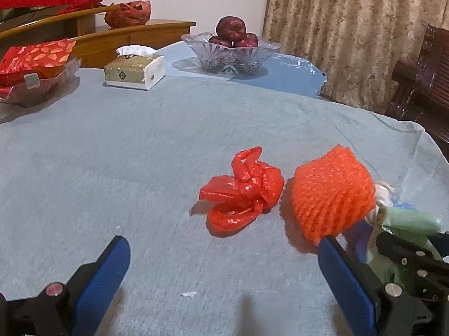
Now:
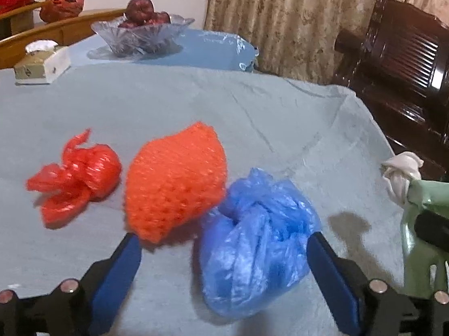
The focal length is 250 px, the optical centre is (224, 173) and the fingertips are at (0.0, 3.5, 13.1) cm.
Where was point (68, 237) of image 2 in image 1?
[241, 245]
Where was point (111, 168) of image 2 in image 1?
[281, 183]
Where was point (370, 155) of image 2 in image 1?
[443, 185]
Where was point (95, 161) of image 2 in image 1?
[269, 176]
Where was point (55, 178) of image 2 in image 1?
[234, 190]
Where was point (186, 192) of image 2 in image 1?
[352, 204]
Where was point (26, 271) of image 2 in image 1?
[200, 278]
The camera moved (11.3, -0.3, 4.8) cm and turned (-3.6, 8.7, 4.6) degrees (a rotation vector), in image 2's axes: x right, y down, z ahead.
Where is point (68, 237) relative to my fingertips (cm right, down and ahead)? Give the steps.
Same point in image 1: (241, 245)
Lens distortion: too large to triangulate
Depth by eye ≈ 16.8 cm
Right of the camera ≈ -12.7 cm
Down from the camera ≈ 5.2 cm
Offset = (right, down, depth) − fingertips = (-12.7, 5.2, 16.8) − (0.0, 3.5, 13.1) = (-12.7, 1.7, 3.7) cm
If I closed now, would that point be between the fingertips? no
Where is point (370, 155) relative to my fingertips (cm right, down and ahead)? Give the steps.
Same point in image 1: (443, 185)
Lens distortion: too large to triangulate
Depth by eye ≈ 28.3 cm
Right of the camera ≈ 18.9 cm
Down from the camera ≈ -2.4 cm
Offset = (right, down, depth) − fingertips = (18.9, -2.4, 28.3) − (0.0, 3.5, 13.1) = (18.9, -5.9, 15.2) cm
If I closed now, would that point be between the fingertips? no
